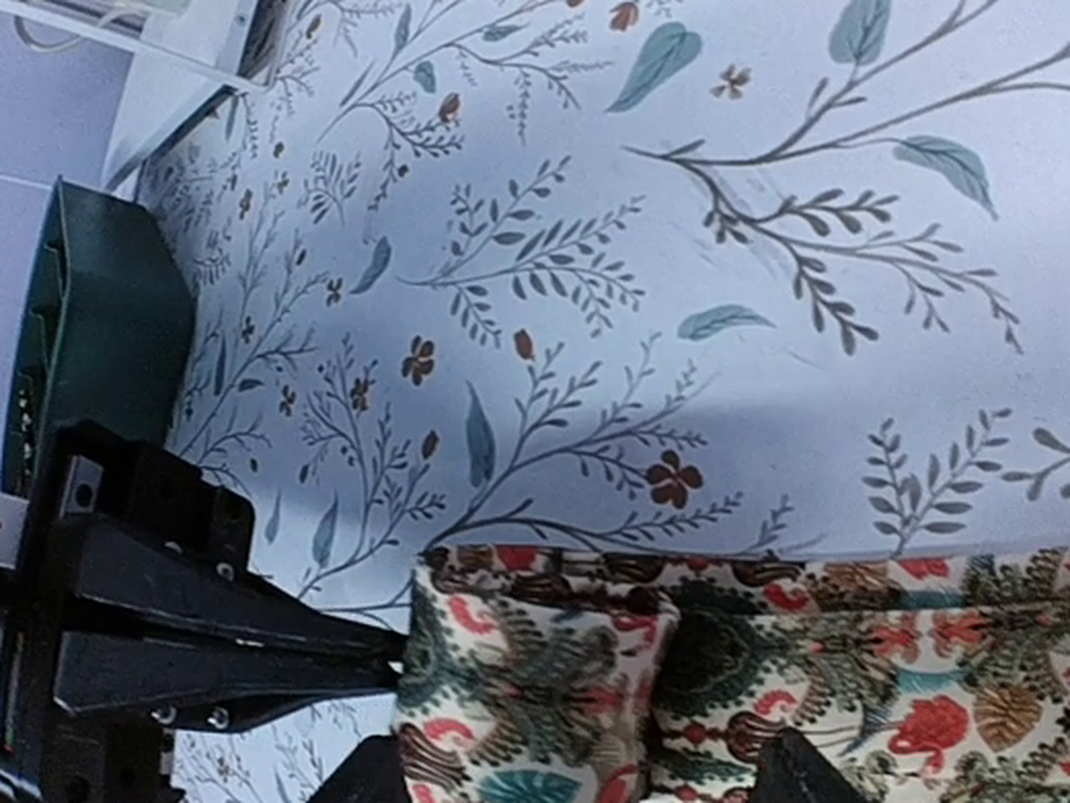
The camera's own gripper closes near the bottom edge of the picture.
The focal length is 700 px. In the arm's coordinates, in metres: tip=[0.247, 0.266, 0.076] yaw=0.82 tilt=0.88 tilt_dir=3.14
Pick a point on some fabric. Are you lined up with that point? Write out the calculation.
Fabric: pixel (1023, 709)
Going straight down, the gripper lands at: (749, 687)
Error right in the picture ≈ 0.056 m
Error up in the picture ≈ -0.003 m
Picture right, in the arm's axes = (cos(yaw), sin(yaw)) = (cos(0.82), sin(0.82)) = (0.682, 0.731)
Picture up, in the arm's axes = (-sin(yaw), cos(yaw)) = (-0.731, 0.682)
Move = error right × picture right + error up × picture up = 0.056 × (0.682, 0.731) + (-0.003) × (-0.731, 0.682) = (0.040, 0.039) m
Goal = tip + move = (0.247, 0.266) + (0.040, 0.039) = (0.287, 0.305) m
Length of the move = √(0.040² + 0.039²) = 0.056 m
Lined up (within 0.02 m)? 0.056 ≥ 0.02, so no
